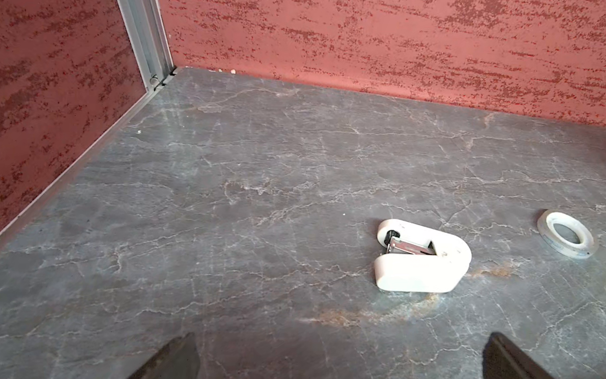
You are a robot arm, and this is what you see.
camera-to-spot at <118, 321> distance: 19.8 cm
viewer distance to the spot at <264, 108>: 36.6 cm
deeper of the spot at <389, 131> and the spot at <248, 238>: the spot at <389, 131>
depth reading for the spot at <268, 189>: 27.5 cm
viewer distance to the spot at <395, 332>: 19.0 cm
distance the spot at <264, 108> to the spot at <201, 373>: 26.9 cm
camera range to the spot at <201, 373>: 17.7 cm
